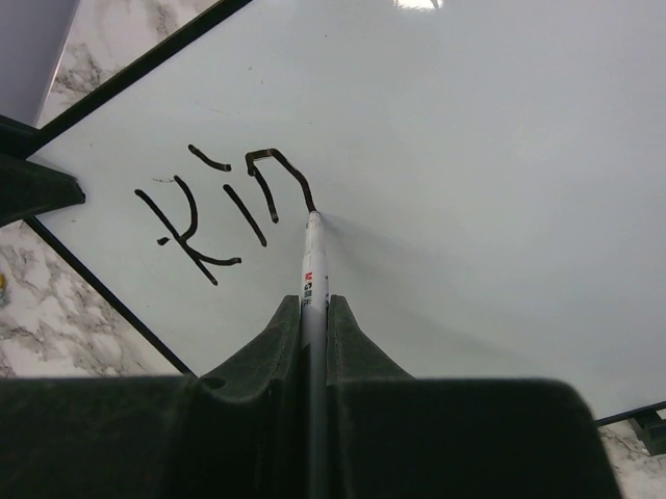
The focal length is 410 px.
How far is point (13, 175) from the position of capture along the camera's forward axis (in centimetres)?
16.0

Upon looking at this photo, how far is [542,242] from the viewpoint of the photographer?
0.182m

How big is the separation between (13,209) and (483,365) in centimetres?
23.9

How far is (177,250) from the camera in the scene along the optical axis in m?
0.195

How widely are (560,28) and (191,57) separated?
132 millimetres

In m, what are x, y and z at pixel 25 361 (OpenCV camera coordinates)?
(-0.350, 0.124, 0.455)

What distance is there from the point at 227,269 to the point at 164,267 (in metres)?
0.031

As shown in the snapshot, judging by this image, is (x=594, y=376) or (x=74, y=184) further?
(x=594, y=376)

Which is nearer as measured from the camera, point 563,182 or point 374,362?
point 374,362

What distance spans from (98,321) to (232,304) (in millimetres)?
292

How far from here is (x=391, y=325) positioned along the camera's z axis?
212mm

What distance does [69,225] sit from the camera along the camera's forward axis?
0.190 m

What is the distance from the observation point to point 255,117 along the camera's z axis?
16.1 cm

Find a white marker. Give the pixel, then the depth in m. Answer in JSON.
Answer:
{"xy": [313, 270], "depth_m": 0.155}

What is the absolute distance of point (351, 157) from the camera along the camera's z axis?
16.6 cm

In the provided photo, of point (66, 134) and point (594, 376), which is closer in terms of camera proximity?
point (66, 134)

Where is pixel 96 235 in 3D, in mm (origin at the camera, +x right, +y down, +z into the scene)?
(-114, -8, 192)

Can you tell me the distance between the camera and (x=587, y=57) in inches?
5.72
